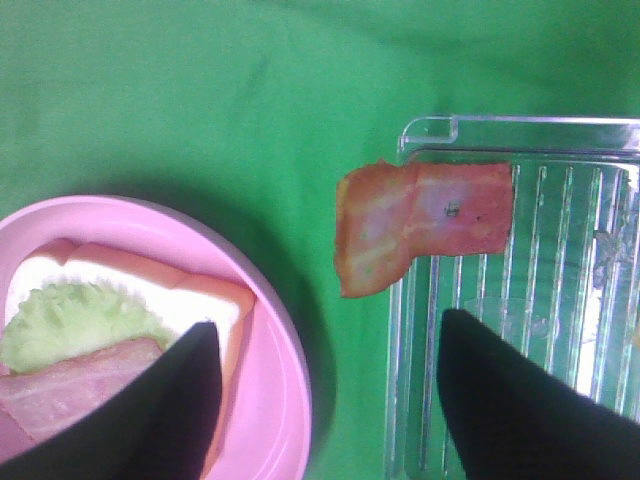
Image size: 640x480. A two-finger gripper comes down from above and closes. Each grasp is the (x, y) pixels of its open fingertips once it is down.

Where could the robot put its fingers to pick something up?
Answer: [[319, 214], [431, 223]]

